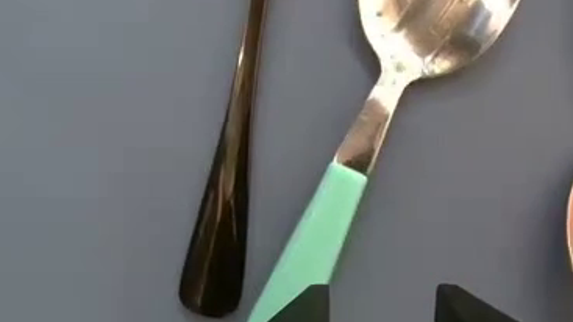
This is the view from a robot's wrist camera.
Query: To get the teal-handled spoon @ 372,119 straight ahead of the gripper, up or down in its camera view?
Result: Up.
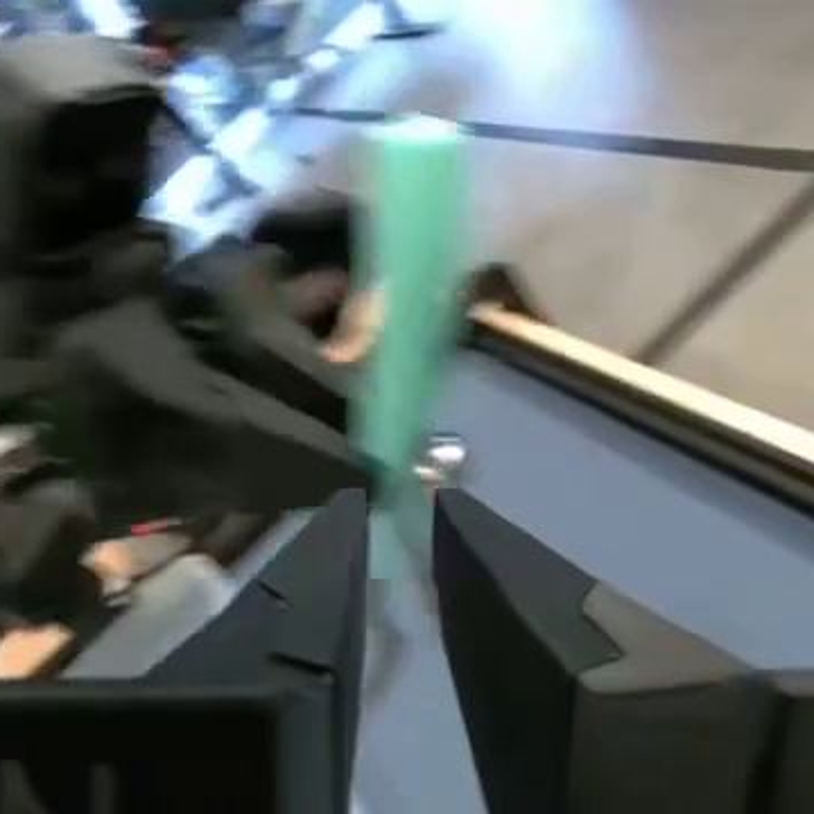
Query: To get the teal handle @ 414,270 straight ahead of the gripper, up or down in its camera view?
Result: Up.
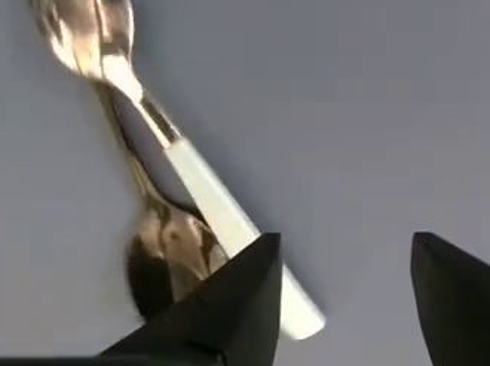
Query: To get the pale-handled spoon @ 159,135 straight ahead of the gripper, up or down in its camera view?
Result: Up.
